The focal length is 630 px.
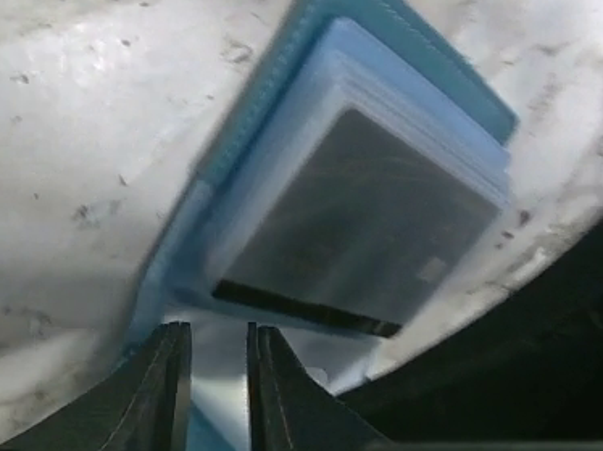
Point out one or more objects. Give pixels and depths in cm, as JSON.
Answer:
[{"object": "dark card", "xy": [363, 211], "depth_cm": 16.0}, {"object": "card holder", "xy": [403, 26], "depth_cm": 15.9}]

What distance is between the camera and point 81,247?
0.14m

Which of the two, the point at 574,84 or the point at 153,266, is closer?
the point at 153,266

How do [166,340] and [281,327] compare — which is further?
[281,327]

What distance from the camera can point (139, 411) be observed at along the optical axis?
0.09 meters

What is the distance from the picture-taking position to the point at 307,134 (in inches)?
5.50

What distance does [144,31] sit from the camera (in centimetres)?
12.0

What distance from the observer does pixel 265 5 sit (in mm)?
134

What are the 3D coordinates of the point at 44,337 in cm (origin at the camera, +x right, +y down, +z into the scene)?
(-6.0, 2.6, 14.2)

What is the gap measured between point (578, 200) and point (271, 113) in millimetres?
180

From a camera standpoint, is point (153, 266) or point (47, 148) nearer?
point (47, 148)

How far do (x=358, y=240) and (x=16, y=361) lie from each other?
0.09 metres

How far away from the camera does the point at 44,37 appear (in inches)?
4.29

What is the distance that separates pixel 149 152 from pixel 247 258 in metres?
0.03

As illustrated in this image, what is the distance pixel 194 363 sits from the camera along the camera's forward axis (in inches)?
6.65

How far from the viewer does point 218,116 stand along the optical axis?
0.14 m

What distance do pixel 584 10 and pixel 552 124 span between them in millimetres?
40

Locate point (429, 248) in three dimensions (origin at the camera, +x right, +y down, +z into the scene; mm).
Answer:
(36, 7, 185)
